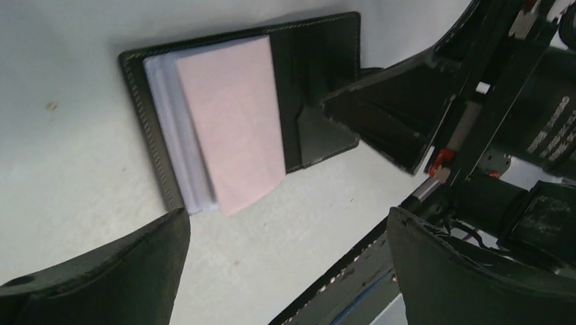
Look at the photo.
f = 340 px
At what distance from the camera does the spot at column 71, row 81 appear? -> 164 millimetres
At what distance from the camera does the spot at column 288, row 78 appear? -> 225 millimetres
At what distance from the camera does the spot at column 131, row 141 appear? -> 189 millimetres
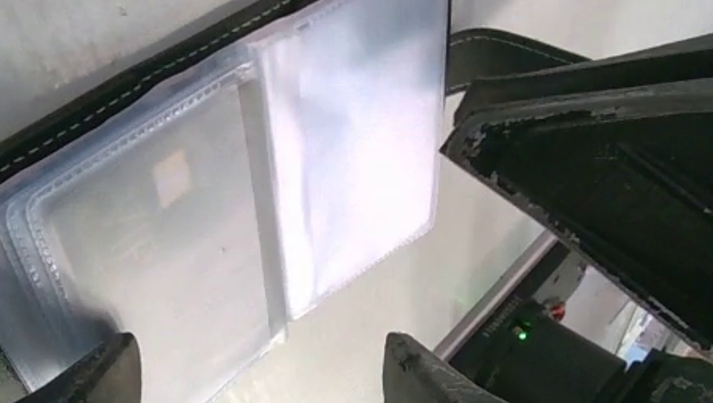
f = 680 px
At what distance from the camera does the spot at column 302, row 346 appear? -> 238 millimetres
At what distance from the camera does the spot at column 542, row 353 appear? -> 383 millimetres
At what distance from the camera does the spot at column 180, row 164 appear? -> 140 millimetres
